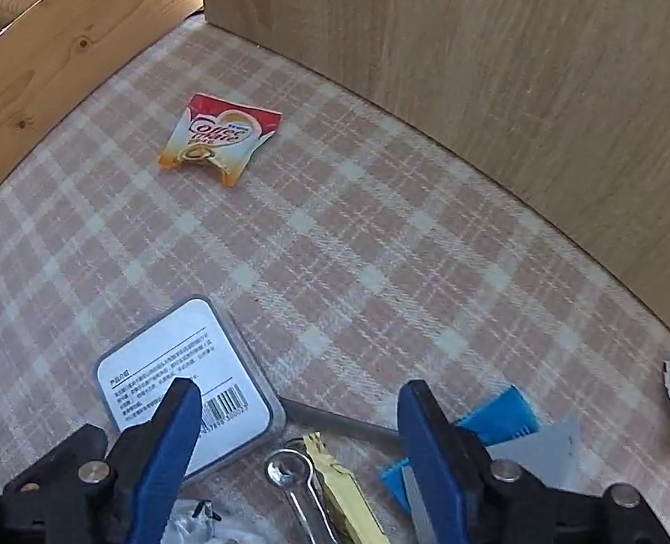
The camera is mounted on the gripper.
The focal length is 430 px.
Prompt: What distance is the spot at pixel (590, 74) from the camera at? [inches] Answer in JSON.
Response: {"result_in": 5.6}

Prompt: Give me the range from the camera to the spot at pixel (550, 145). [inches] Answer in JSON.
Response: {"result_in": 7.0}

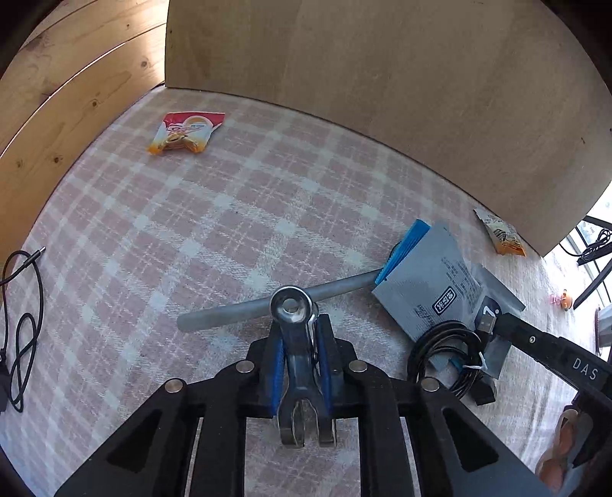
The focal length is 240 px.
Prompt: What distance is the spot at pixel (434, 267) from the camera at? [inches] Answer in JSON.
Response: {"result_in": 4.9}

Prompt: Give me the range from the camera to the spot at pixel (336, 386). [inches] Answer in JSON.
Response: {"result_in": 2.8}

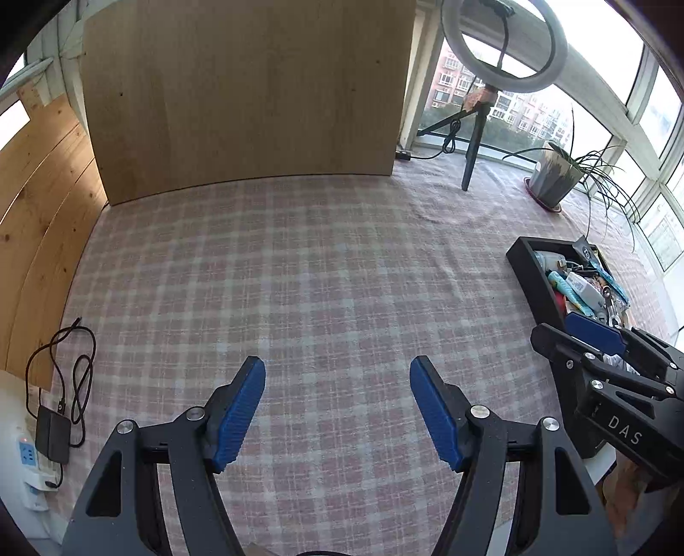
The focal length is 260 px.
Prompt: What distance is the spot at pixel (177, 241) from the camera at? [inches] Answer in JSON.
Response: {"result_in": 12.4}

Prompt: Give me the range from the camera to the spot at pixel (163, 364). [inches] Answer in JSON.
Response: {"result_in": 9.1}

